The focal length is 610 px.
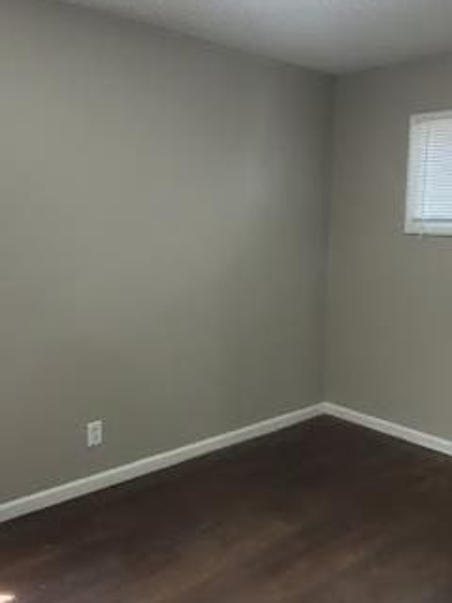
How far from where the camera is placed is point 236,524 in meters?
2.91

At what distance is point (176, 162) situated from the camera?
3415 millimetres

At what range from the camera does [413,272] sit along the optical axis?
3.82 metres

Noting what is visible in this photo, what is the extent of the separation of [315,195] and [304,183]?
0.14 meters

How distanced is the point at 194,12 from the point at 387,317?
7.21 feet

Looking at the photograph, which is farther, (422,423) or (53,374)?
(422,423)

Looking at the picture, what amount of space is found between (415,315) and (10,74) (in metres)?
2.65

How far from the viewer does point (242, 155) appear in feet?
12.2

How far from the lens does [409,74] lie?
377 centimetres

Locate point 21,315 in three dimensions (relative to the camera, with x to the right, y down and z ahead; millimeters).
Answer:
(-947, 69, 2939)

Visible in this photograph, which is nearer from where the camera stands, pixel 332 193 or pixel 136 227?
pixel 136 227

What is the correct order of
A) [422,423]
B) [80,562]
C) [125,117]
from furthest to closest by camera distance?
[422,423]
[125,117]
[80,562]

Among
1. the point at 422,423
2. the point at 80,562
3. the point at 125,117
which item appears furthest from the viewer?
the point at 422,423

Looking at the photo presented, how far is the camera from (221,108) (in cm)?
359

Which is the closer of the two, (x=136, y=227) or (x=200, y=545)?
(x=200, y=545)

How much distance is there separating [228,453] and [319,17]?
2518 mm

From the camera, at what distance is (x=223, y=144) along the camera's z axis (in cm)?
362

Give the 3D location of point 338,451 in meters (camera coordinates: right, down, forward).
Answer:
(0.73, 0.95, 3.79)

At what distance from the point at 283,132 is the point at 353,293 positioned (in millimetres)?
1188

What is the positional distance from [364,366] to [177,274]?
154 centimetres

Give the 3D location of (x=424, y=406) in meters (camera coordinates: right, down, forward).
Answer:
(1.30, 0.68, 3.82)

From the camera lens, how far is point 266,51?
366 centimetres

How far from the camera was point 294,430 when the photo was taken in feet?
13.7
